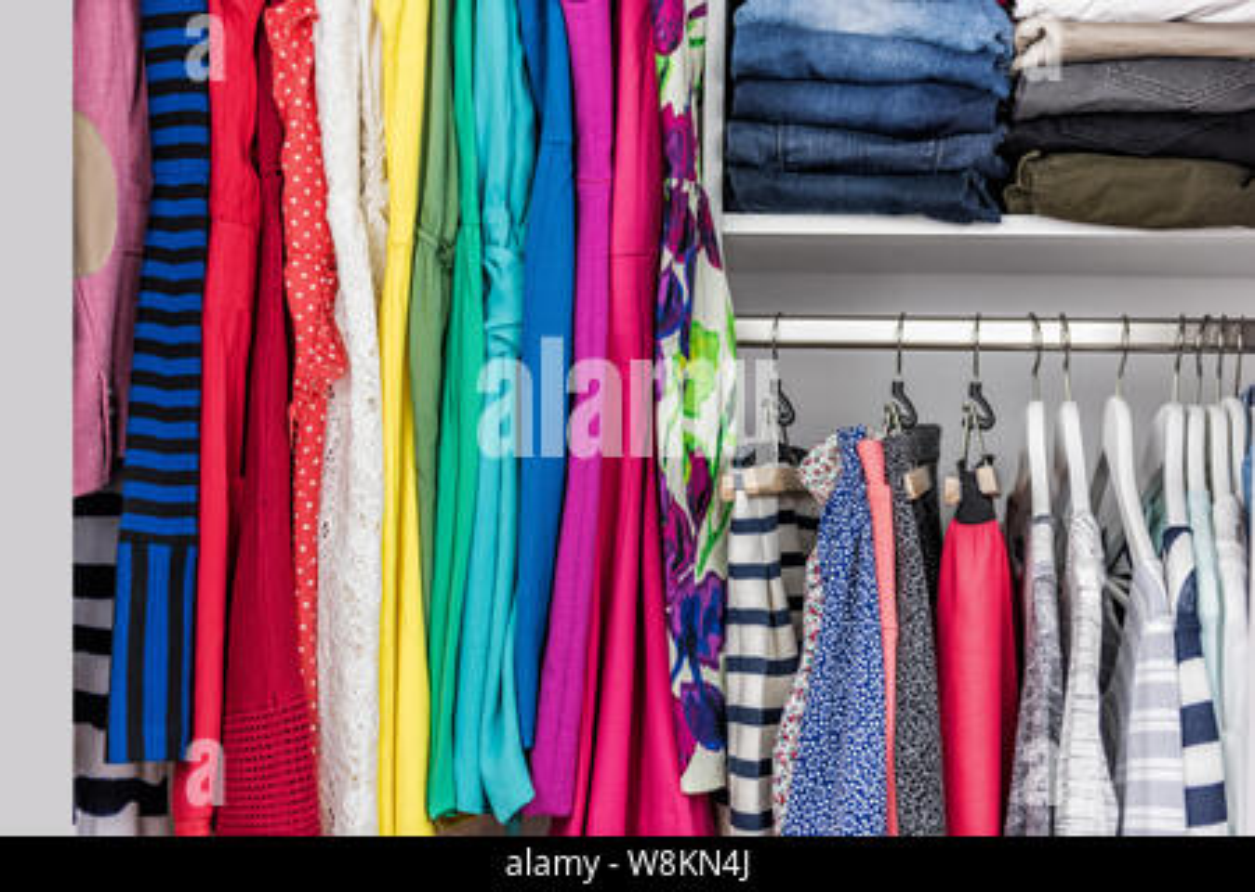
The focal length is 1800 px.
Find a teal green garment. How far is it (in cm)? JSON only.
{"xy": [1208, 592], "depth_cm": 199.9}
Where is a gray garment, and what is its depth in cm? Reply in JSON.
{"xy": [913, 667], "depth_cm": 198.9}
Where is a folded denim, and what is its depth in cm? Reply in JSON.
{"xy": [860, 59], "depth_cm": 215.9}
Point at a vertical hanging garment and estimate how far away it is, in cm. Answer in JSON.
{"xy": [269, 556], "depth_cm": 199.9}
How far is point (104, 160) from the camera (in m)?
1.958
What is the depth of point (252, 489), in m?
2.017
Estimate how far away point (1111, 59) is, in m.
2.181
